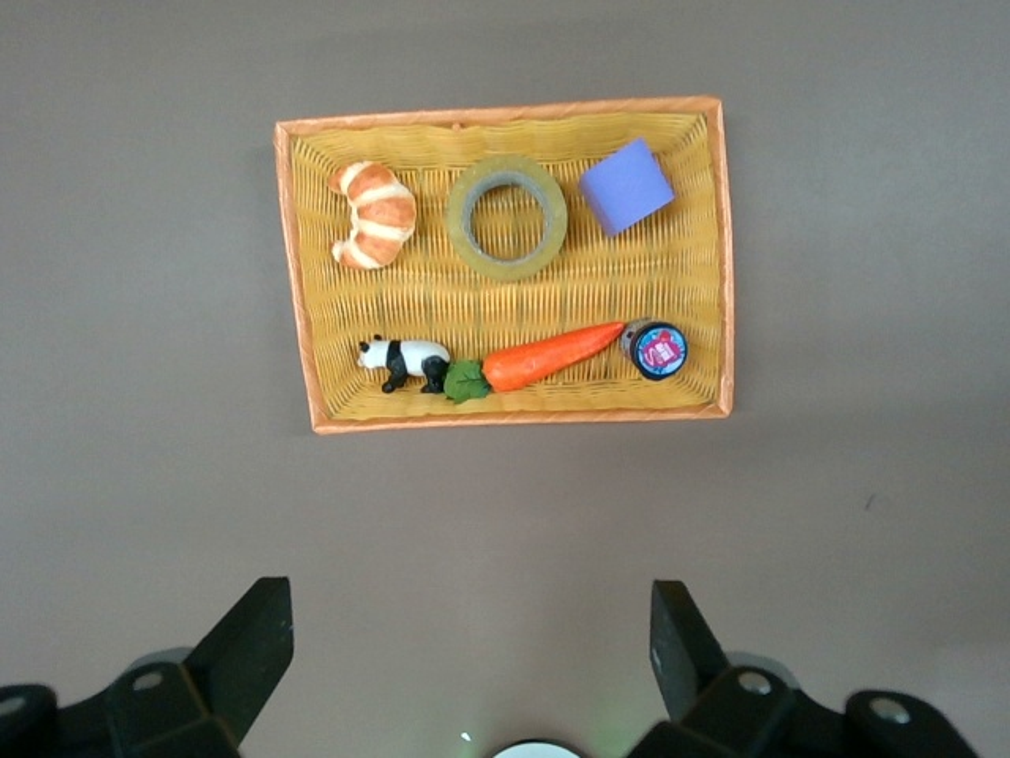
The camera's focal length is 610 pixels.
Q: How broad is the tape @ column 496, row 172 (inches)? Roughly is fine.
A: 4 inches.
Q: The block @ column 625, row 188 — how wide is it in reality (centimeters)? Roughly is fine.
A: 7 centimeters.
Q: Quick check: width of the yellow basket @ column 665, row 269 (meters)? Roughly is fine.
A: 0.28 meters.
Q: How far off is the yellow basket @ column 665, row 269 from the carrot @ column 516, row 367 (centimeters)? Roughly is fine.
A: 18 centimeters.
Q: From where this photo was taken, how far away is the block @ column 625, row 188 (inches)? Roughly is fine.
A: 21 inches.
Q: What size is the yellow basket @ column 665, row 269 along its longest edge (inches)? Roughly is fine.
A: 16 inches.
